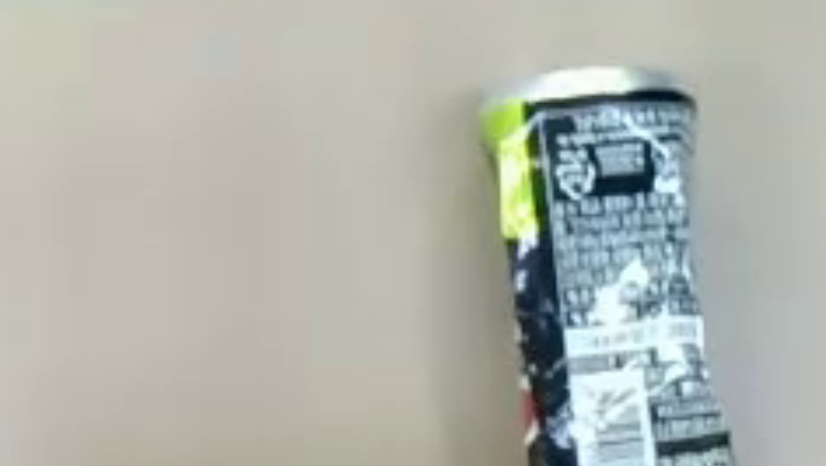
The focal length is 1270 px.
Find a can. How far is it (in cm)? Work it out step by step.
Location: (631, 464)
Endpoints: (519, 337), (700, 319)
Apparent size = √((700 - 519)² + (337 - 319)²) = 182 px
Real size ≈ 3.9 cm
Distance = focal length · real size / apparent size = 1270 · 3.9 / 182 = 27.2 cm
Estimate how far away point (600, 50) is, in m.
0.32
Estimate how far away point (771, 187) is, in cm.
32.1
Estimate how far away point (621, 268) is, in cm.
27.1
